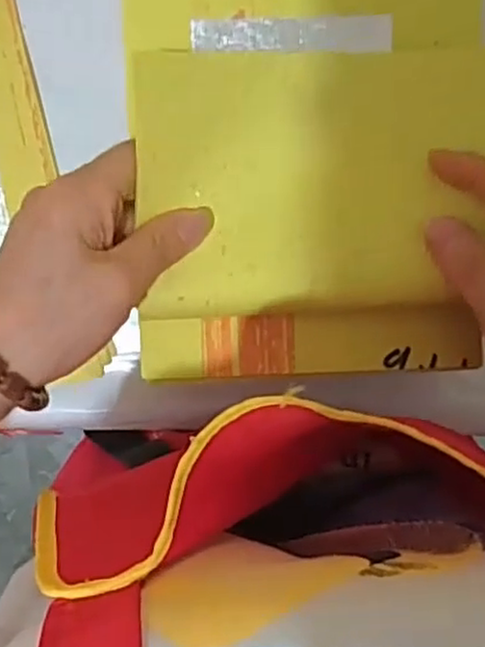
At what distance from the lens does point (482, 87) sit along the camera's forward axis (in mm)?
294

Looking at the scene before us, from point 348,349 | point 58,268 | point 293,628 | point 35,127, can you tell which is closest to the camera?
point 293,628

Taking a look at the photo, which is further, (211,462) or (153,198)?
(153,198)

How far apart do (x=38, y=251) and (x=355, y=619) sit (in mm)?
171

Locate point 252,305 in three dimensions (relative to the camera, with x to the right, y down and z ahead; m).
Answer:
(0.004, -0.007, 0.308)

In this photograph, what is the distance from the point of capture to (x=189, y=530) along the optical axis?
20.3 centimetres

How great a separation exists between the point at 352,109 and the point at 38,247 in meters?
0.14

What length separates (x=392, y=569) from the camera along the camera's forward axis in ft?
0.62

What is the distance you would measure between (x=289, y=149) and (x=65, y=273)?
0.11m

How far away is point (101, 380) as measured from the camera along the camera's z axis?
40.9 cm

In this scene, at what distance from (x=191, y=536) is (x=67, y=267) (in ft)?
0.36

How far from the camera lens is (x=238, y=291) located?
306 mm

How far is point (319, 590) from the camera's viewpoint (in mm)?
181

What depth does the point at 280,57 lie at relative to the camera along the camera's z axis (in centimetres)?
29.2

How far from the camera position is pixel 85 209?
0.873 feet

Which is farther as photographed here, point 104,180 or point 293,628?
point 104,180

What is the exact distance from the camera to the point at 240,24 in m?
0.32

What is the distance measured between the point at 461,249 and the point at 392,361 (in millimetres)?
68

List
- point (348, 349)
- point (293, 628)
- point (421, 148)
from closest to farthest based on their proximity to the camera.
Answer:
point (293, 628), point (421, 148), point (348, 349)

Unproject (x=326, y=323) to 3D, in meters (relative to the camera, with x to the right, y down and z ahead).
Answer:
(0.039, 0.000, 0.328)

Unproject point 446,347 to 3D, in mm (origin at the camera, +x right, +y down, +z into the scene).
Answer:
(94, 11, 328)

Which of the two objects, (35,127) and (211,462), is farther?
(35,127)

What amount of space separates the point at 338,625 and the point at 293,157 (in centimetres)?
19.1
